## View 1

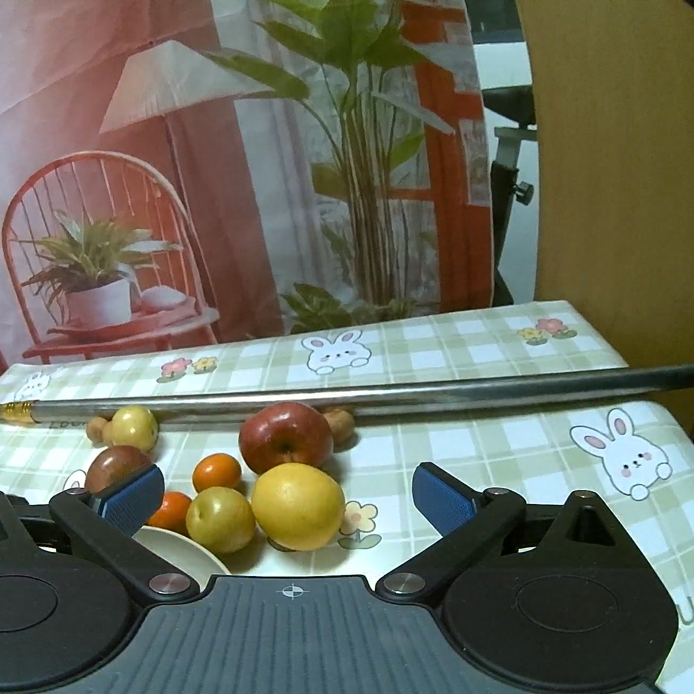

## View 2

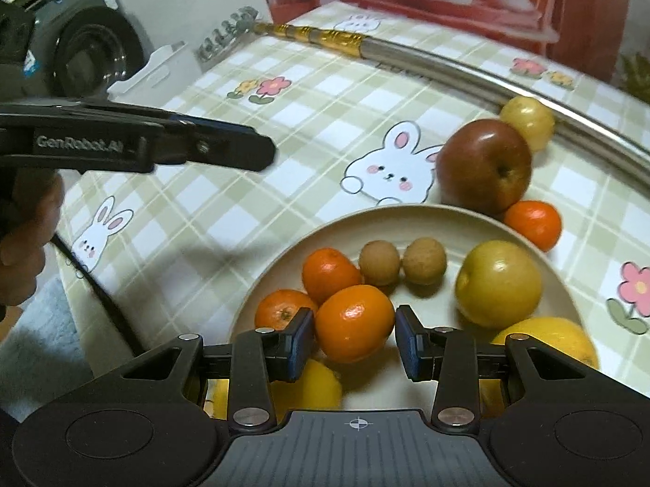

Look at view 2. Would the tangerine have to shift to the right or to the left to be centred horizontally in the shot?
left

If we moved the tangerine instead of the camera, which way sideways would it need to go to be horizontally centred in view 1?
right

